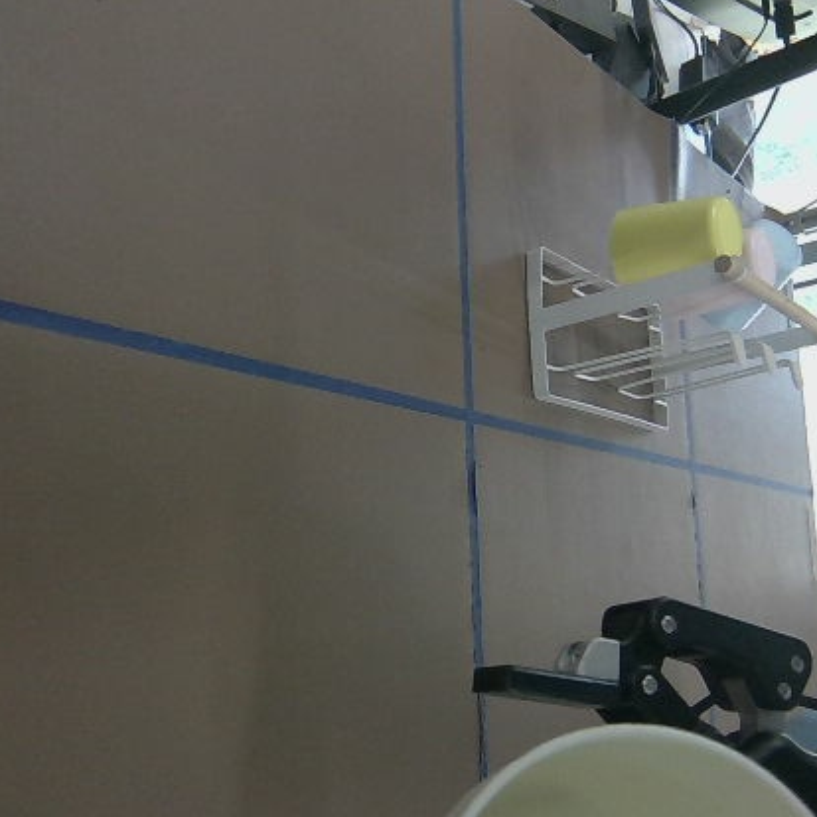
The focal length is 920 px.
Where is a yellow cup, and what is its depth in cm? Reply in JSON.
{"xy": [654, 237], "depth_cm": 71.8}
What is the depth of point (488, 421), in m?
0.717
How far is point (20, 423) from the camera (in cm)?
43.3
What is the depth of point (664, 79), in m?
1.245
